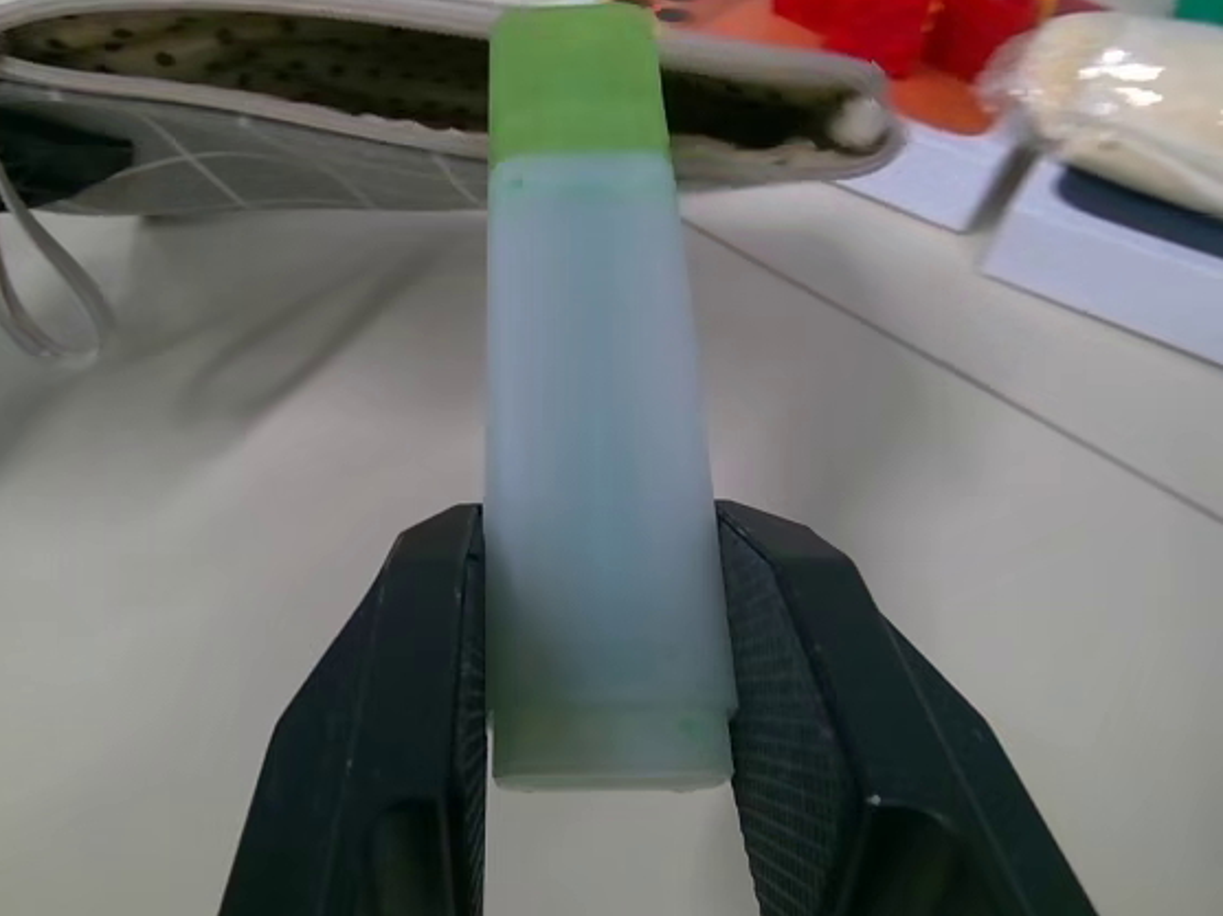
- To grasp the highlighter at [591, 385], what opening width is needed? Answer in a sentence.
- A grasp on the highlighter at [591, 385] requires a jaw opening of about 2.3 centimeters.
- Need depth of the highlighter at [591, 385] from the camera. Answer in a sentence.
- The highlighter at [591, 385] has a depth from the camera of 9.5 centimeters.
